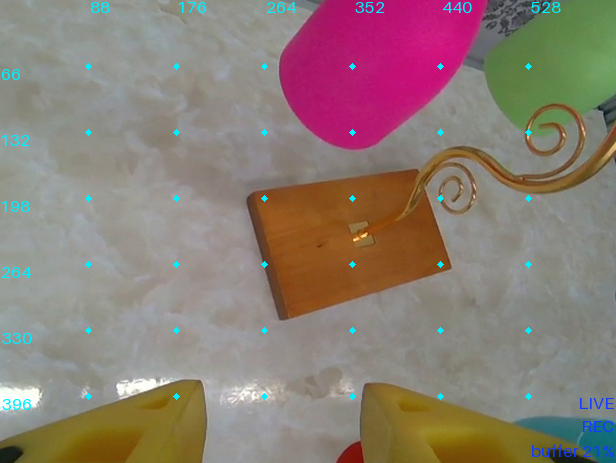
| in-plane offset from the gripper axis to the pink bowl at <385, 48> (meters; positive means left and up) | [-0.047, 0.061] |
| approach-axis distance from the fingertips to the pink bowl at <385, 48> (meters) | 0.156 |
